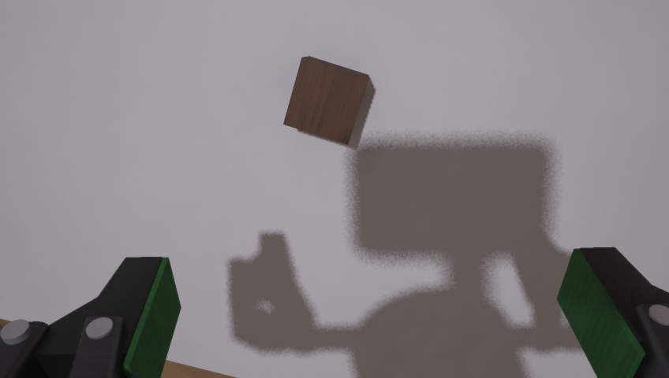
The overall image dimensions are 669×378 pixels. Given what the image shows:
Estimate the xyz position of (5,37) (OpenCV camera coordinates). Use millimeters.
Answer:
(-134, -62, 208)

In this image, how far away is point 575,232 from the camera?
0.706 ft

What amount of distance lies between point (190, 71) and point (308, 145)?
0.06 meters

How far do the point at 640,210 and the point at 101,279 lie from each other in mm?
237

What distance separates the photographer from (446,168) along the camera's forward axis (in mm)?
211

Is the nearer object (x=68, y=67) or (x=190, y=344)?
(x=68, y=67)

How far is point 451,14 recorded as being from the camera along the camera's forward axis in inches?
7.68

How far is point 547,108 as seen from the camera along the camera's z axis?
0.20 m

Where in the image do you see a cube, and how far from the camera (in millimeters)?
(326, 99), 182 millimeters

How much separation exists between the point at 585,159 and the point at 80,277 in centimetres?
22.7

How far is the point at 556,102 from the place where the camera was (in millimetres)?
202

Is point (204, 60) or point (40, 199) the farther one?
point (40, 199)

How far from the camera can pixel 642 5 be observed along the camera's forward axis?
19.0 cm

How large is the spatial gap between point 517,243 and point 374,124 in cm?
8.0

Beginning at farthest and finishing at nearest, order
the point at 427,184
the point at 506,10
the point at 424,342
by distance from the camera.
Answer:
the point at 424,342 → the point at 427,184 → the point at 506,10

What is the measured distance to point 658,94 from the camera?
198mm

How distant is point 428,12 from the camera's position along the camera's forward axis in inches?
7.69

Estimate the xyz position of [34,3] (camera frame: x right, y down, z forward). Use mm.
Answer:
(-120, -74, 204)
